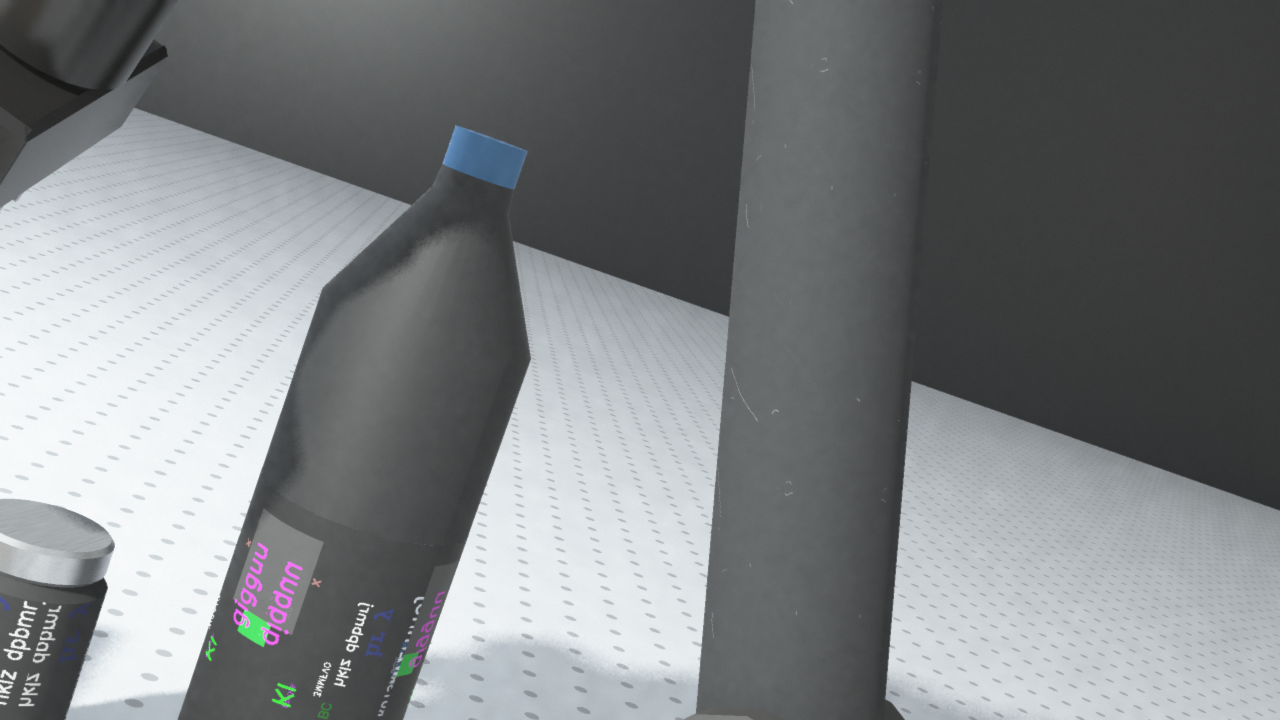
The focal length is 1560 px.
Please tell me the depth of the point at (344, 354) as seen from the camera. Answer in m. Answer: 0.590
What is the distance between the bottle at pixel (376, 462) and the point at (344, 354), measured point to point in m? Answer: 0.043
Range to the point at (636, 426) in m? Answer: 1.965
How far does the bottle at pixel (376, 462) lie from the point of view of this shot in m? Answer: 0.590
